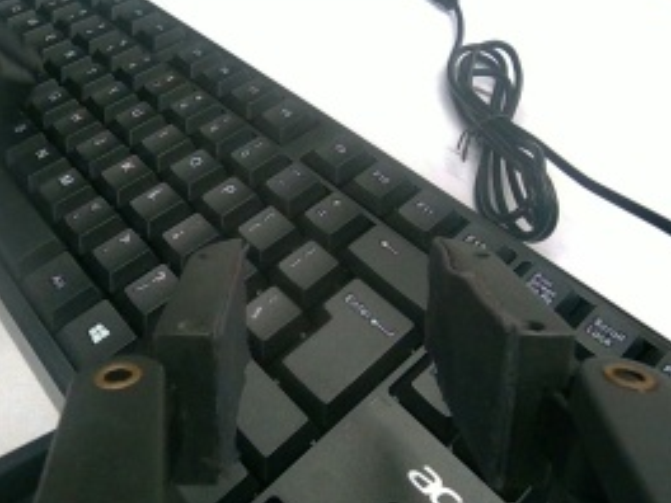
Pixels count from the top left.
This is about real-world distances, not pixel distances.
How far from point (636, 34) is point (255, 379)? No need to be exact. Use a full sentence.
Going straight from point (255, 379) to point (636, 34) covers 27 cm.
Point to the Enter key.
(349, 341)
